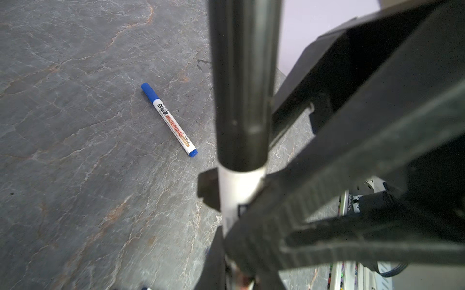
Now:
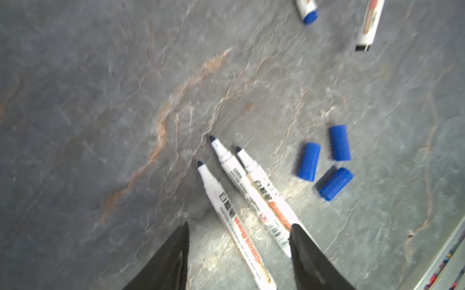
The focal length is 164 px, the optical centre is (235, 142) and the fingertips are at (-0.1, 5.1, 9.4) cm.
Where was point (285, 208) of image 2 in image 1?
out of view
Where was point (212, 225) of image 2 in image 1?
out of view
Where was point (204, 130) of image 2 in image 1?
[107, 285]
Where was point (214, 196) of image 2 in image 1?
out of view
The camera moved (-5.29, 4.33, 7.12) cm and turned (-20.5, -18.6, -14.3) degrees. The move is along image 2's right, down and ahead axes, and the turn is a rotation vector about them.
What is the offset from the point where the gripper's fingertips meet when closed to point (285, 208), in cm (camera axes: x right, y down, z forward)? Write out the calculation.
Match in image 1: out of view, so can't triangulate
Depth by eye ≈ 14.4 cm
Right of the camera ≈ 4.4 cm
Down from the camera ≈ 5.4 cm
Offset = (right, down, depth) − fingertips = (4.4, 5.4, 14.4) − (-0.1, 5.1, 9.4) = (4.5, 0.3, 5.0) cm
Between the fingers? no
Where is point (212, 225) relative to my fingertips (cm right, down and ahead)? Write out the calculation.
Match in image 1: out of view, so can't triangulate
Depth by eye ≈ 14.3 cm
Right of the camera ≈ -2.0 cm
Down from the camera ≈ 6.8 cm
Offset = (right, down, depth) − fingertips = (-2.0, 6.8, 14.3) − (-0.1, 5.1, 9.4) = (-1.9, 1.7, 4.9) cm
Between the fingers? no
